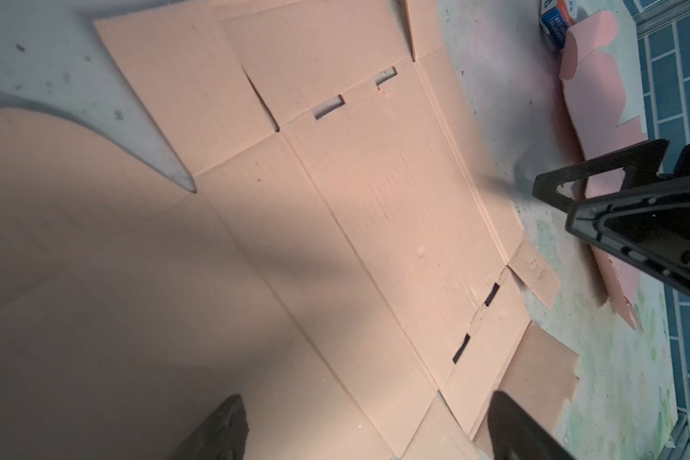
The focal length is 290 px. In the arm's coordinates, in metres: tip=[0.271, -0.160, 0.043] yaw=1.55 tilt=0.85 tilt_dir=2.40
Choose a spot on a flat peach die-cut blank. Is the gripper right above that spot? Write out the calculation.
Flat peach die-cut blank: pixel (365, 223)
Going straight down, the gripper lands at: (311, 379)
Error right in the picture: about 0.027 m
Error up in the picture: about 0.063 m
Picture right, in the arm's axes = (cos(yaw), sin(yaw)) = (cos(1.55), sin(1.55)) = (0.021, 1.000)
Picture up, in the arm's axes = (-sin(yaw), cos(yaw)) = (-1.000, 0.021)
Move = error right * picture right + error up * picture up = 0.027 * (0.021, 1.000) + 0.063 * (-1.000, 0.021) = (-0.062, 0.028) m
Target = tip + move = (0.271, -0.160) + (-0.062, 0.028) = (0.209, -0.132) m
Length of the move = sqrt((-0.062)^2 + 0.028^2) = 0.068 m
Lined up (within 0.02 m)? 0.068 >= 0.02, so no
